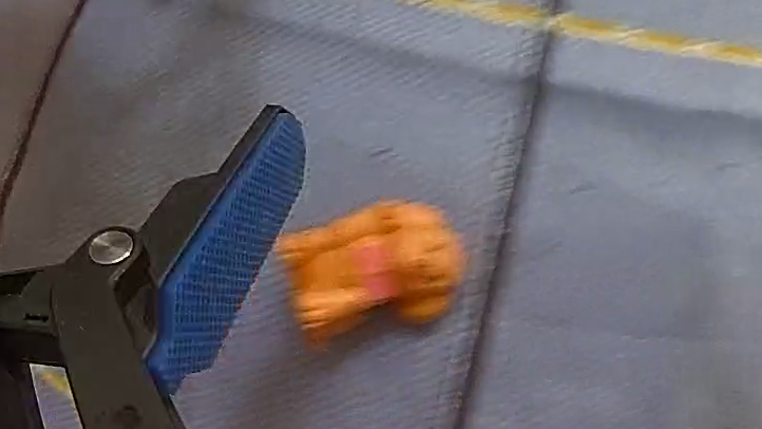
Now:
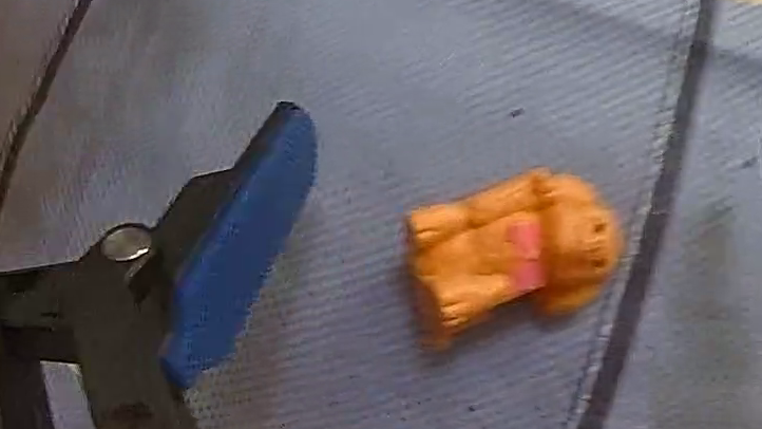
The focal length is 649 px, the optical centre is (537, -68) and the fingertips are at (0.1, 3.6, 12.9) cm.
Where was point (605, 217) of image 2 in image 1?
[449, 238]
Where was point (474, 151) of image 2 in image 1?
[344, 185]
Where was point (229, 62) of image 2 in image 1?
[159, 127]
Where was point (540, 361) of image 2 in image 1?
[409, 364]
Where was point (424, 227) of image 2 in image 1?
[293, 249]
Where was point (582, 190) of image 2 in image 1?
[428, 216]
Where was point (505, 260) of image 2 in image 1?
[359, 275]
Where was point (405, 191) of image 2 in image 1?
[293, 222]
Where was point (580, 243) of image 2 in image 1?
[413, 261]
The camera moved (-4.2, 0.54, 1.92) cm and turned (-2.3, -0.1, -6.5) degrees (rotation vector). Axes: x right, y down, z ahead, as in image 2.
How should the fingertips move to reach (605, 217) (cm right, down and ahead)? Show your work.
In image 1: (449, 238)
Lens distortion: too large to triangulate
Estimated depth ≈ 11.8 cm
Right of the camera ≈ 1.3 cm
Down from the camera ≈ 5.6 cm
From the fingertips = (right, down, depth) − fingertips = (1.3, 5.6, 11.8) − (0.1, 3.6, 12.9) = (1.2, 2.0, -1.1) cm
Between the fingers? maybe
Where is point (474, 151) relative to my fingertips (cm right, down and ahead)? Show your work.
In image 1: (344, 185)
Lens distortion: too large to triangulate
Estimated depth ≈ 13.8 cm
Right of the camera ≈ -1.4 cm
Down from the camera ≈ 4.9 cm
From the fingertips = (right, down, depth) − fingertips = (-1.4, 4.9, 13.8) − (0.1, 3.6, 12.9) = (-1.5, 1.3, 0.9) cm
Between the fingers? maybe
